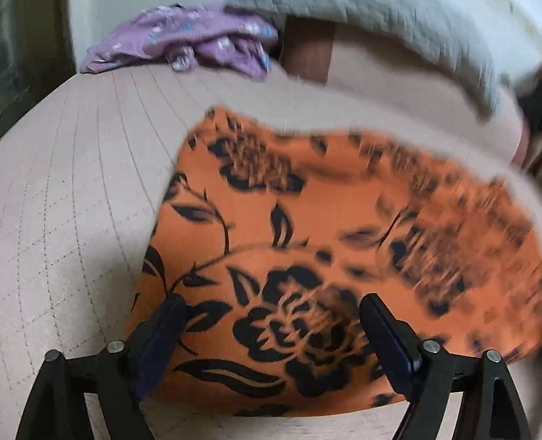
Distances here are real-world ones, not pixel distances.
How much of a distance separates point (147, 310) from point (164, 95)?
31.3 cm

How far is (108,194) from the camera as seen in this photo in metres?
0.176

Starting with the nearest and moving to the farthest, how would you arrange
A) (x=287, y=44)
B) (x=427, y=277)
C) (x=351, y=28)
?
(x=427, y=277) < (x=351, y=28) < (x=287, y=44)

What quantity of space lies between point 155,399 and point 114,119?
31.4 centimetres

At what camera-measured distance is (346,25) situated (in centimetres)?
36.7

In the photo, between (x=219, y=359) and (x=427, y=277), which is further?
(x=427, y=277)

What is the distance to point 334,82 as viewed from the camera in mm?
452

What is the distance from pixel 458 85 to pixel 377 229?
0.540 meters

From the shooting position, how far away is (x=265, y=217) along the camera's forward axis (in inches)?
5.87

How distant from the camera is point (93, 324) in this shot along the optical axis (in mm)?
110

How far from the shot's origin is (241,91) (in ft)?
1.092

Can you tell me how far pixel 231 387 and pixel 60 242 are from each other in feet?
0.541

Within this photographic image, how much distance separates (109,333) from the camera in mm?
111

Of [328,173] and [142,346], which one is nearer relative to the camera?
[142,346]

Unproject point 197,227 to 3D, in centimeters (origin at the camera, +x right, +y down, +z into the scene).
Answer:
(-4.2, 0.4, 13.7)

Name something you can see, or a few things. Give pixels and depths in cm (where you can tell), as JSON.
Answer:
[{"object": "orange floral garment", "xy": [312, 255], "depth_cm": 14.1}, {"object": "grey quilted blanket", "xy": [372, 7]}, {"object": "crumpled purple garment", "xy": [192, 41], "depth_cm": 32.7}]

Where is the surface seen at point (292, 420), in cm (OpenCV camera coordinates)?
(1.2, 10.6, 9.7)

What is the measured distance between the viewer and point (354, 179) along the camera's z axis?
18.2 cm
